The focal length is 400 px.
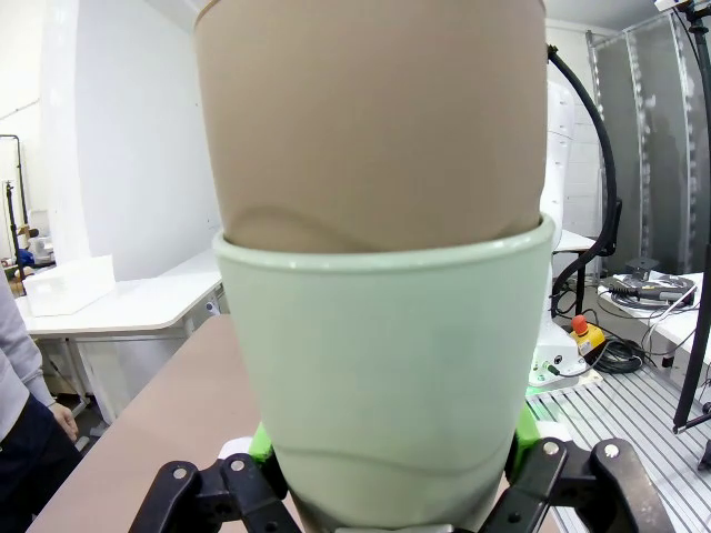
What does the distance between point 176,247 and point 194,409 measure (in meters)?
2.40

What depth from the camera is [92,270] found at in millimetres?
1328

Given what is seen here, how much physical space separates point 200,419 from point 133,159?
2.14 metres

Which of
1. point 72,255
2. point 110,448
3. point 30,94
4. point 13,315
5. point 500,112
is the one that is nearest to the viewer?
point 500,112

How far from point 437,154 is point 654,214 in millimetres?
3738

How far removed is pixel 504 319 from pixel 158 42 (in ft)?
10.40

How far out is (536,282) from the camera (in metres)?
0.07

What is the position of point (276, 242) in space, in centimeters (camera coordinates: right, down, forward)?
(-1.5, -0.6, 7.2)

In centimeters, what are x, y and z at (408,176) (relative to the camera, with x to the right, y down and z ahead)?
(0.8, -1.6, 6.3)

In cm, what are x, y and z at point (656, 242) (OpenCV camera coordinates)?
(256.7, -28.0, 279.5)

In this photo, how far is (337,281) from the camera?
0.07 metres

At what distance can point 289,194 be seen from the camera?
0.07 meters

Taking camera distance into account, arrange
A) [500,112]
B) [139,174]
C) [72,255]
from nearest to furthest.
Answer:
[500,112] → [72,255] → [139,174]

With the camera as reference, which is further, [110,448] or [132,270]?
[132,270]

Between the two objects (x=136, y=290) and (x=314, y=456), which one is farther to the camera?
(x=136, y=290)

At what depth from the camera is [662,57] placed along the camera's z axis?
2.22m

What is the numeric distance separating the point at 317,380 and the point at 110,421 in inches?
95.97

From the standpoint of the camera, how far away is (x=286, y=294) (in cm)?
7.1

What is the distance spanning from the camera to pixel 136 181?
2.17 meters

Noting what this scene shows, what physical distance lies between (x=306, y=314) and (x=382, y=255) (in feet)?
0.06

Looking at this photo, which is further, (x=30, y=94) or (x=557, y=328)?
(x=30, y=94)

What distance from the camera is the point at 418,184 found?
0.06m

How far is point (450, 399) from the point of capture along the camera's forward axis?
0.247ft
